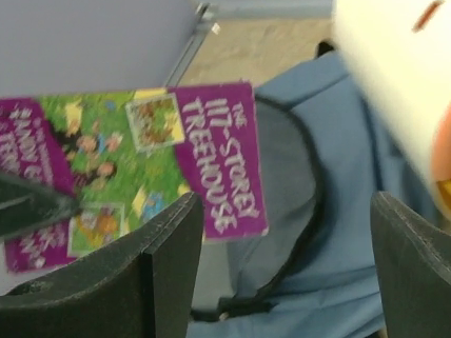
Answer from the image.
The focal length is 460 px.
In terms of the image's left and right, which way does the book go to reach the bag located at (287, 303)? Right
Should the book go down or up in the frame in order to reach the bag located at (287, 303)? Down
